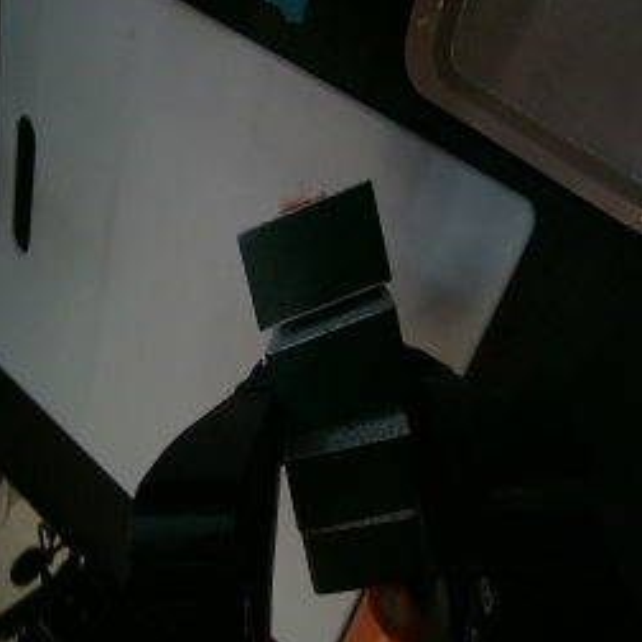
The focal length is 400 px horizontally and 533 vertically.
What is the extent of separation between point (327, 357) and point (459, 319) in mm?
125

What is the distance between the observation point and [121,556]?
35.5 centimetres

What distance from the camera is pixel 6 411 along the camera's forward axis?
0.394m

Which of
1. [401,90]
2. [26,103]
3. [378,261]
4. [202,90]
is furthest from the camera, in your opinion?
[26,103]

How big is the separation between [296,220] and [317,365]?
0.089ft

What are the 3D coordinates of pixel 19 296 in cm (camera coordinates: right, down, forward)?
(-27.0, -1.6, 35.2)

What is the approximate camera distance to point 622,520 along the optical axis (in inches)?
7.29

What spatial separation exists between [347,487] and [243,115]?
0.615ft

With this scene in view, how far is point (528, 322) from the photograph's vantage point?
0.617 feet

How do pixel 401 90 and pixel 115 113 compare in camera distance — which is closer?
pixel 401 90

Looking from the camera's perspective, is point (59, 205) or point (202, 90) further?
point (59, 205)

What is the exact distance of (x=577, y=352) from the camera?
0.182 metres

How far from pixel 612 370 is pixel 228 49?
9.25 inches

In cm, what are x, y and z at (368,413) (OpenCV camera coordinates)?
(1.2, 1.7, 9.9)

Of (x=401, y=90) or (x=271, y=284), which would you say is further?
(x=401, y=90)

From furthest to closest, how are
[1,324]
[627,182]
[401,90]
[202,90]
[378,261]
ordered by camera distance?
[1,324] → [202,90] → [401,90] → [627,182] → [378,261]

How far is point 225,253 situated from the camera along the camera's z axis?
253 mm

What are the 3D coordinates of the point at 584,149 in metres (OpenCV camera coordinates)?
(0.112, -0.055, 0.168)

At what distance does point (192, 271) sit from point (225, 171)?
2.23 inches

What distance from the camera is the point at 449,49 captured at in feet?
0.594

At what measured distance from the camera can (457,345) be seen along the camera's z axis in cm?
20.3

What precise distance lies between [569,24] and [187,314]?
0.793ft

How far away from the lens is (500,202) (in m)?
0.185
